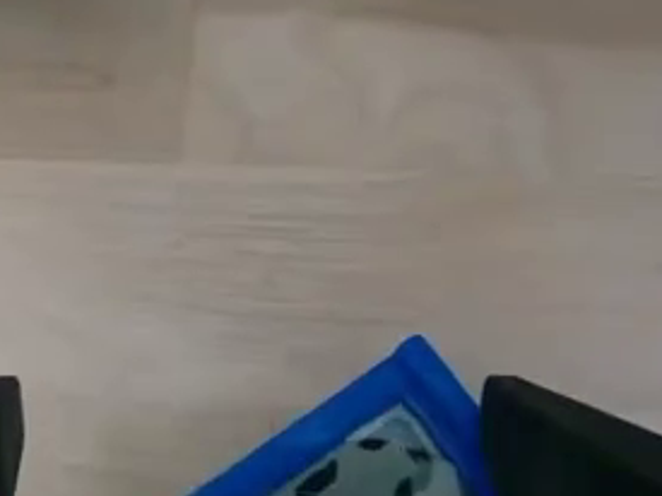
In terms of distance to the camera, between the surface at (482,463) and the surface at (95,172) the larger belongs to the surface at (95,172).
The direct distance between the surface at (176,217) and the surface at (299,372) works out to four centimetres.
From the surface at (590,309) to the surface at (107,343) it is eight centimetres.
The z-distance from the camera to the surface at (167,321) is fourteen centimetres.
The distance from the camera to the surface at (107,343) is fourteen centimetres.
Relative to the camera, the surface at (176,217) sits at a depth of fifteen centimetres.
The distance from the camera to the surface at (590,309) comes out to fourteen centimetres.
